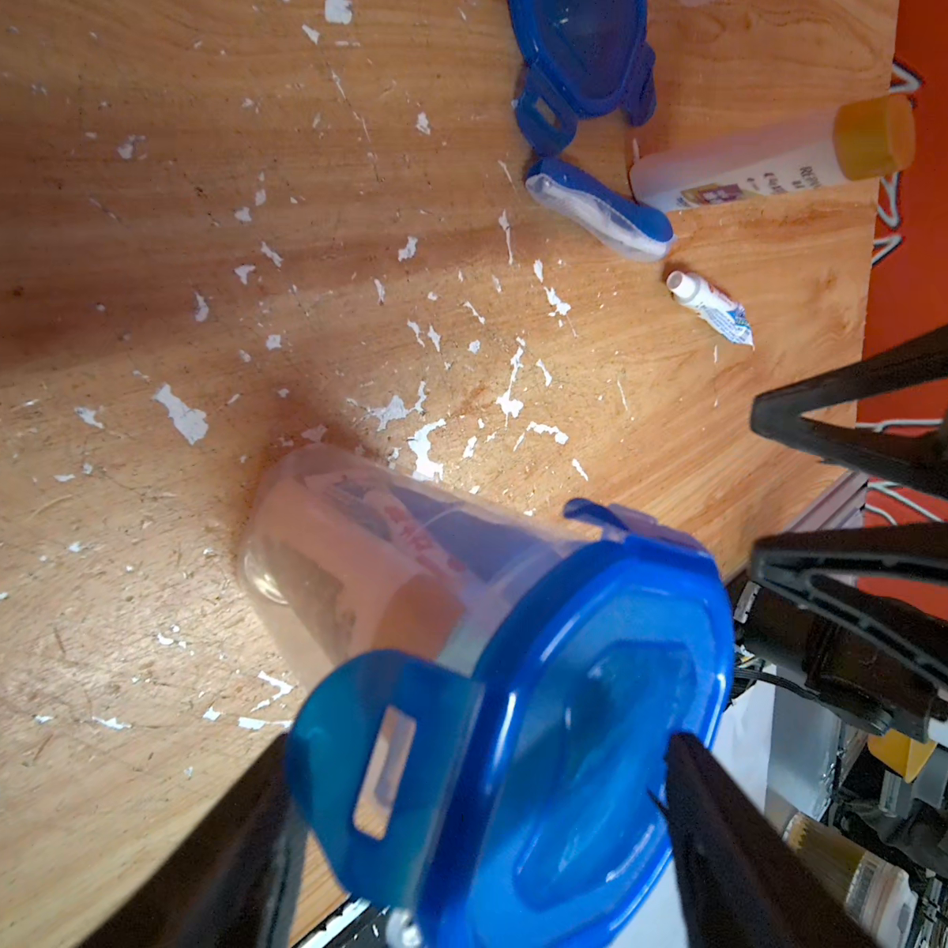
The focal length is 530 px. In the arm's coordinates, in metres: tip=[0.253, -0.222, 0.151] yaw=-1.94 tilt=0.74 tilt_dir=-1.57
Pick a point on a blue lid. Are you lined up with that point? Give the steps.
Blue lid: pixel (582, 41)
Going straight down, the gripper lands at: (488, 759)
Gap right in the image ≈ 0.158 m
Gap up in the image ≈ 0.191 m
Image right, in the arm's axes = (cos(yaw), sin(yaw)) = (cos(-1.94), sin(-1.94)) = (-0.361, -0.933)
Image up, in the arm's axes = (-sin(yaw), cos(yaw)) = (0.933, -0.361)
Move = gap right × image right + gap up × image up = 0.158 × (-0.361, -0.933) + 0.191 × (0.933, -0.361) = (0.121, -0.216) m
New position = tip + move = (0.253, -0.222) + (0.121, -0.216) = (0.374, -0.438) m
Length of the move = √(0.121² + (-0.216)²) = 0.248 m
Lined up (within 0.02 m)? 0.248 ≥ 0.02, so no
